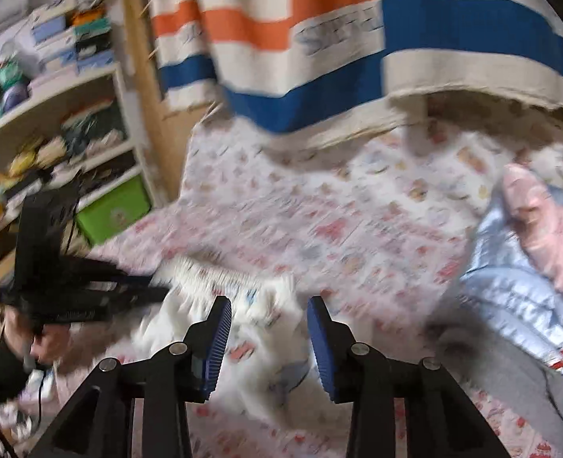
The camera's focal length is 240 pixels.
### The surface at (x=203, y=441) or the surface at (x=450, y=297), which one's closer? Answer in JSON.
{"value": "surface at (x=203, y=441)"}

### What is the distance between the camera and the surface at (x=244, y=50)? Report lengths in metres. Answer in JSON.
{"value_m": 0.284}

### distance from camera to the surface at (x=226, y=67)? Report lengths in metres. Answer in JSON.
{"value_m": 0.315}

### distance camera the surface at (x=293, y=83)
Report lengths in metres. Answer in JSON.
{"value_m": 0.274}

### depth of the surface at (x=273, y=176)
Report lengths in metres. Answer in JSON.
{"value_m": 0.510}

### Looking at this photo, what's the depth of the surface at (x=256, y=141)? Report lengths in metres. Answer in JSON.
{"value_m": 0.388}

### If you stretched a string from the surface at (x=203, y=441) straight to the surface at (x=450, y=297), how long would it be? Report lengths in metres. Answer in JSON.
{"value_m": 0.227}

